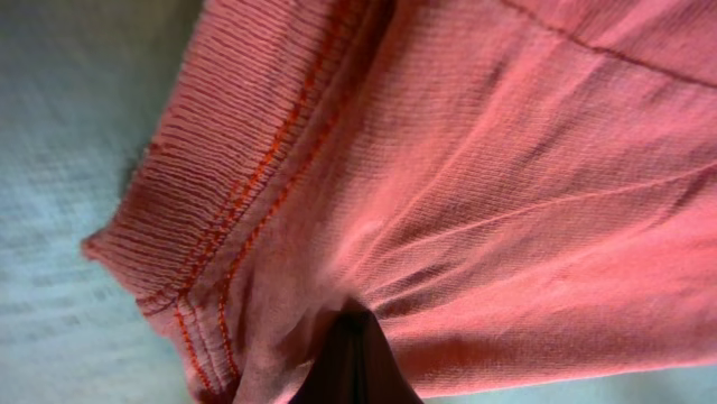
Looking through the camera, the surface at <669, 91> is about 0.087 m away.
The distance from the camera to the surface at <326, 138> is 0.071 m.
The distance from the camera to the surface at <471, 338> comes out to 0.126 m.
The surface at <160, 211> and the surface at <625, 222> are 0.124 m apart.
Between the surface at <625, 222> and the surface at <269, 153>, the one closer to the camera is the surface at <269, 153>.
